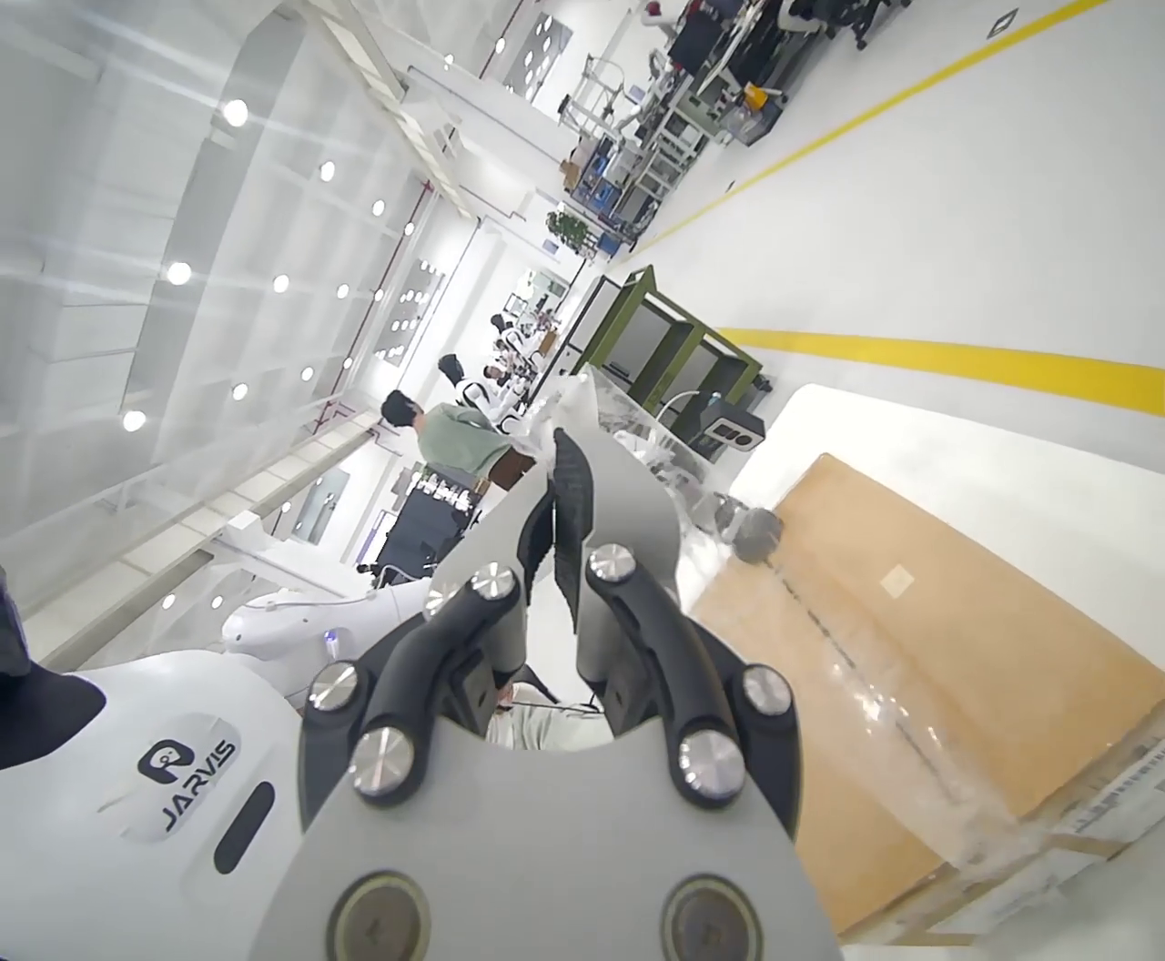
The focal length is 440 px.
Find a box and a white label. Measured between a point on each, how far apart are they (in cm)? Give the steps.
Box: at (977, 725), depth ≈ 22.4 cm
White label: at (187, 755), depth ≈ 31.0 cm
Offset across the image ≈ 52.9 cm
Depth offset = 31.0 - 22.4 = 8.6 cm
Distance = √(offset across the image² + depth offset²) = √(52.9² + 8.6²) = 53.6 cm
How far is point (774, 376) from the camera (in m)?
1.966
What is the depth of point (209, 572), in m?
4.998
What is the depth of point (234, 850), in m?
0.297
